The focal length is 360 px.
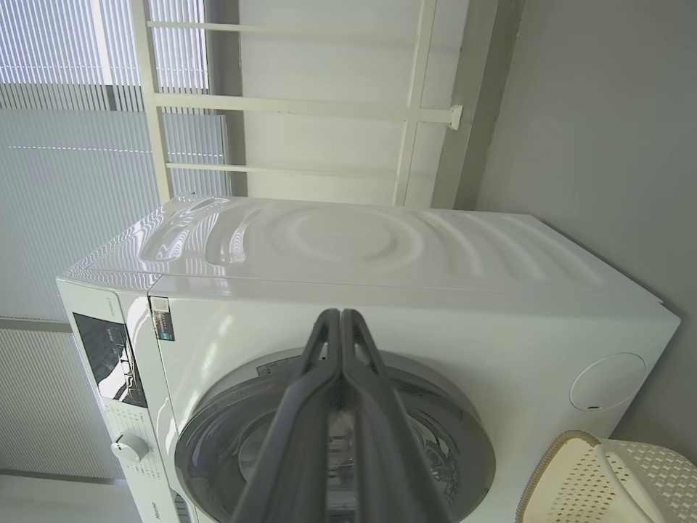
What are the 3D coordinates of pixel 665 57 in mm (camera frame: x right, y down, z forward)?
(406, -260, 452)

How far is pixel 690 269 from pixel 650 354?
113 mm

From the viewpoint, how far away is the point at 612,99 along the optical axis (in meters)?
0.55

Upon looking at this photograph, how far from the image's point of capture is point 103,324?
40.4 cm

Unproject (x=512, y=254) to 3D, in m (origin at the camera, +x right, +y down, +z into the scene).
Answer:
(0.224, -0.010, 0.495)

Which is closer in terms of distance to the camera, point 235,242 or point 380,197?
point 235,242

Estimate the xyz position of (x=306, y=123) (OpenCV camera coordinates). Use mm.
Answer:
(-112, -375, 960)

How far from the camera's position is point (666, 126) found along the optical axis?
457mm

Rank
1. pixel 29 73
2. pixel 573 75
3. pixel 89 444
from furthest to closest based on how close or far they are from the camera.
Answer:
pixel 89 444, pixel 29 73, pixel 573 75

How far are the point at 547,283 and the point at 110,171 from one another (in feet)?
3.70

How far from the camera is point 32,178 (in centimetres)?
99.2

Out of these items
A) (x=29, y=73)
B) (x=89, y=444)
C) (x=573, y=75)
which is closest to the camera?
(x=573, y=75)

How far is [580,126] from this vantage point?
62.1 cm

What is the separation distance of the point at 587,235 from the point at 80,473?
2.19m

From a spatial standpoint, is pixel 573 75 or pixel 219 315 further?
pixel 573 75

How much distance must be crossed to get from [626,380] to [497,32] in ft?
2.46

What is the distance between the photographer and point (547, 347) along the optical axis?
0.42m

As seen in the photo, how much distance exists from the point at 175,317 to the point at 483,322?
0.34 metres

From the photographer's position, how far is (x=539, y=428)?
1.584 ft

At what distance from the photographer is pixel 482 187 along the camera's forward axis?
3.175 feet

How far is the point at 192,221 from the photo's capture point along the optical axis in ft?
1.75

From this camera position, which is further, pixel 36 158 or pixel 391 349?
pixel 36 158

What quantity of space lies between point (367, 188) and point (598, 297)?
0.71 m
